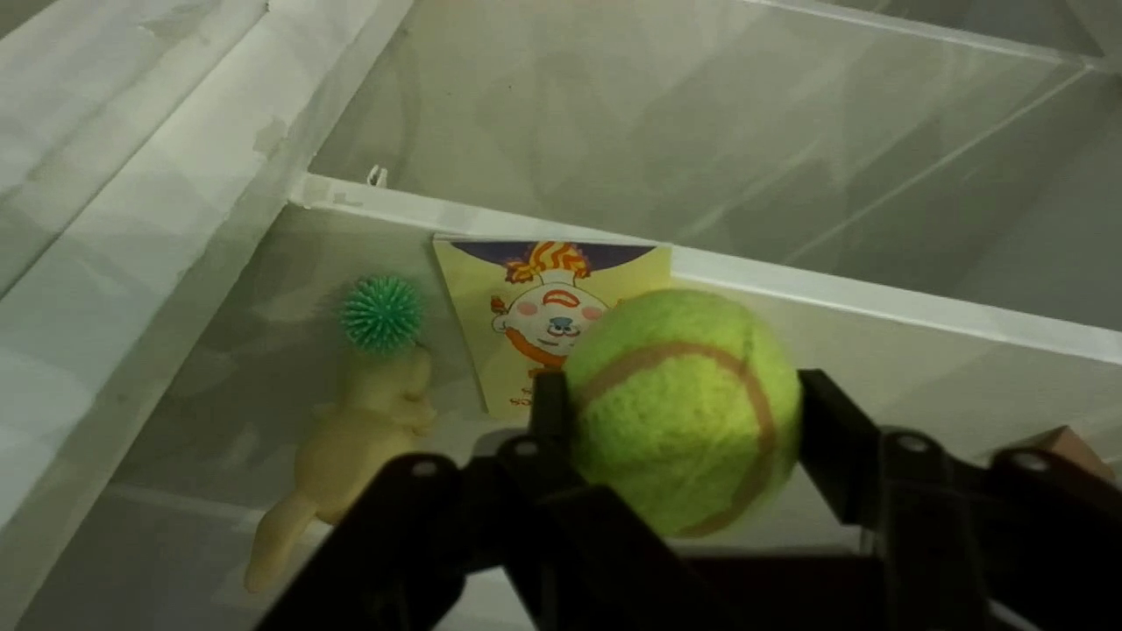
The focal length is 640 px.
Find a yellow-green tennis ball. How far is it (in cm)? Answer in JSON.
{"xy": [679, 373], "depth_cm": 15.0}
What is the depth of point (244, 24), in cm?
29.7
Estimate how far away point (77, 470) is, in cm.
18.1
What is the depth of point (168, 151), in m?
0.246
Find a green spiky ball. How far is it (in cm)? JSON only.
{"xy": [383, 312], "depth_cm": 29.2}
